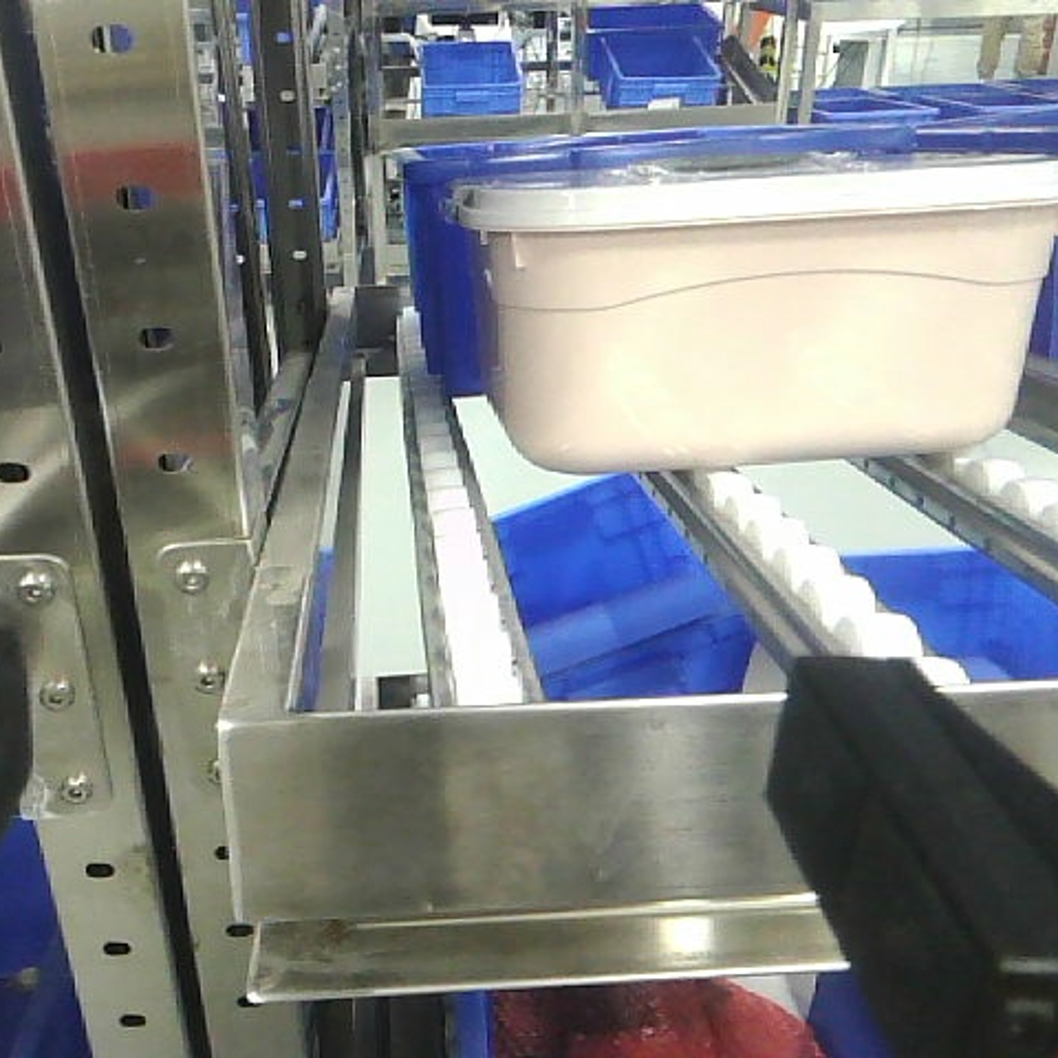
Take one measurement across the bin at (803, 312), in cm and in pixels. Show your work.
True span ≈ 27.8 cm
Edge pixels: (488, 326), (1036, 302)
Span in pixels = sqrt((1036 - 488)^2 + (326 - 302)^2) = 549 px
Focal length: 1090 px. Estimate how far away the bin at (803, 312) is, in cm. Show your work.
Distance = focal length * true span / span in pixels = 1090 * 27.8 / 549 = 55.2 cm
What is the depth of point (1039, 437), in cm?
62.5
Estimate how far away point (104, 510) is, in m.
0.425
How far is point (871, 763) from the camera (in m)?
0.093
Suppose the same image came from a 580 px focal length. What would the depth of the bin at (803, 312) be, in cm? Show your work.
Distance = focal length * true span / span in pixels = 580 * 27.8 / 549 = 29.4 cm
